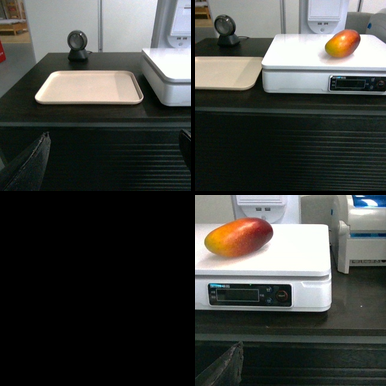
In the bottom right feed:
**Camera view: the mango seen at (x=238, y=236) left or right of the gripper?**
Left.

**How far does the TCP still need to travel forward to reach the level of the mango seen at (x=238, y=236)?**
0.295 metres.

